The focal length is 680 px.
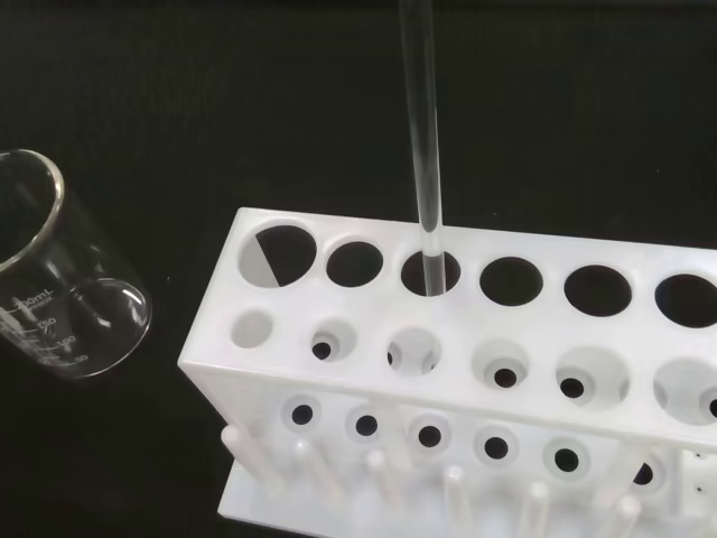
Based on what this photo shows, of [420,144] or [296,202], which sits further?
[296,202]

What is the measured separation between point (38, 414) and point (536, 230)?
26.4cm

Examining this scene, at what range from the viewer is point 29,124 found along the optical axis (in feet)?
1.490

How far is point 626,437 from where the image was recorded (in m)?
0.205

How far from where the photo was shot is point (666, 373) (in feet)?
0.710

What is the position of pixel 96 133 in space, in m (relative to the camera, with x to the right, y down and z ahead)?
(-0.169, -0.087, 0.440)

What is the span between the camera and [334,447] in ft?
0.977

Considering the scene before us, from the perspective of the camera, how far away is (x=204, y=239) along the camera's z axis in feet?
1.252

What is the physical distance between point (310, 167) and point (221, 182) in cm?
5.4

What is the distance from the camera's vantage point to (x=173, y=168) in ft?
1.362

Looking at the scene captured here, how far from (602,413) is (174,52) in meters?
0.387

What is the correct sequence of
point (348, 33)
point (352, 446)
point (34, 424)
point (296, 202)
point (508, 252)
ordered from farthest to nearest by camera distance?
point (348, 33) > point (296, 202) > point (34, 424) > point (352, 446) > point (508, 252)

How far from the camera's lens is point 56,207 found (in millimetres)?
276

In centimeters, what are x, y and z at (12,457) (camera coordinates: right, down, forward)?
(-16.4, 8.9, 32.5)

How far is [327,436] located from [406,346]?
86 mm

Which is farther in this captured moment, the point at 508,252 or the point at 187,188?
the point at 187,188

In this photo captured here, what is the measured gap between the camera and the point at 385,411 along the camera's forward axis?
24.1cm

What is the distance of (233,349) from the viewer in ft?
0.784

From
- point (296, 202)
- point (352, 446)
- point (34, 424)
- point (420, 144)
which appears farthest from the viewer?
point (296, 202)

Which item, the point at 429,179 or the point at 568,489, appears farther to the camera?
the point at 568,489

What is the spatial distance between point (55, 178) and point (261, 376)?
0.424 feet

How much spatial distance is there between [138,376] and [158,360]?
0.039 feet

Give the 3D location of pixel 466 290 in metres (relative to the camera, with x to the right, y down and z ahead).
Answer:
(0.037, 0.007, 0.239)
